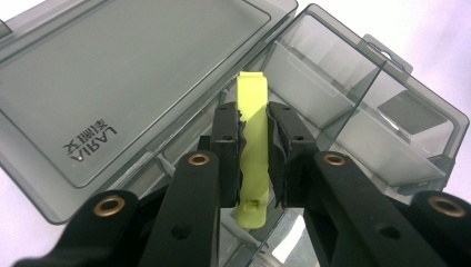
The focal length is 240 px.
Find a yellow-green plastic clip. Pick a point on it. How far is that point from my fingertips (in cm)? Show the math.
Where the fingertips would meet: at (257, 147), depth: about 11.2 cm
Yellow-green plastic clip: at (253, 146), depth: about 9.6 cm
Ahead = object depth - fingertip depth = 9.6 - 11.2 = -1.6 cm
Right of the fingertips: about -0.3 cm
Down from the fingertips: about -0.1 cm
Total distance = sqrt(ahead^2 + right^2 + down^2) = sqrt((-1.6)^2 + (-0.3)^2 + (-0.1)^2) = 1.6 cm
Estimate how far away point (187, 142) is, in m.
0.155
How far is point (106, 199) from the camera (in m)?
0.061
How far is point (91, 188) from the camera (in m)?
0.125
